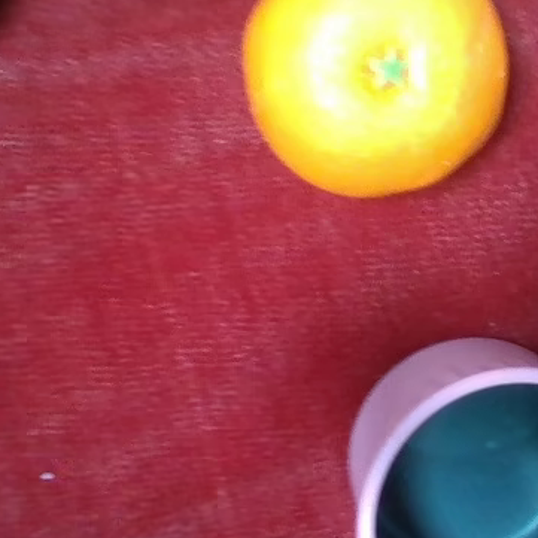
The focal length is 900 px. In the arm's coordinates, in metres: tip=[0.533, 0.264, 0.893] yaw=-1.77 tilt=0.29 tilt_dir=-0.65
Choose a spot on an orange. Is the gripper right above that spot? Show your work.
Orange: pixel (377, 54)
Where the gripper would land: (261, 267)
Error right in the picture ≈ 0.028 m
Error up in the picture ≈ 0.064 m
Picture right, in the arm's axes = (cos(yaw), sin(yaw)) = (cos(-1.77), sin(-1.77)) = (-0.198, -0.980)
Picture up, in the arm's axes = (-sin(yaw), cos(yaw)) = (0.980, -0.198)
Move = error right × picture right + error up × picture up = 0.028 × (-0.198, -0.980) + 0.064 × (0.980, -0.198) = (0.057, -0.040) m
Goal = tip + move = (0.533, 0.264) + (0.057, -0.040) = (0.590, 0.224) m
Distance to move = √(0.057² + (-0.040)²) = 0.070 m
Lined up (within 0.02 m)? 0.070 ≥ 0.02, so no
